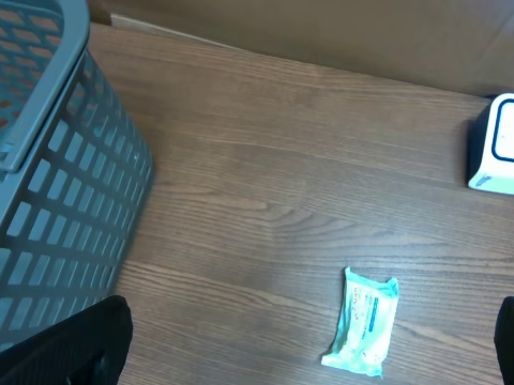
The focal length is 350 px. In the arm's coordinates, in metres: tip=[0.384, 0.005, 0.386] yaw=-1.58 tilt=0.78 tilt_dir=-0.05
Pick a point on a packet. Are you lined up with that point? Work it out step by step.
Packet: pixel (357, 354)
Spot straight below the gripper: (294, 311)
Error right in the image ≈ 0.078 m
Error up in the image ≈ -0.051 m
Image right, in the arm's axes = (cos(yaw), sin(yaw)) = (cos(-1.58), sin(-1.58)) = (-0.009, -1.000)
Image up, in the arm's axes = (-sin(yaw), cos(yaw)) = (1.000, -0.009)
Move = error right × image right + error up × image up = 0.078 × (-0.009, -1.000) + (-0.051) × (1.000, -0.009) = (-0.052, -0.078) m
Goal = tip + move = (0.384, 0.005) + (-0.052, -0.078) = (0.332, -0.073) m
Distance to move = √((-0.052)² + (-0.078)²) = 0.094 m
Lined up (within 0.02 m)? 0.094 ≥ 0.02, so no
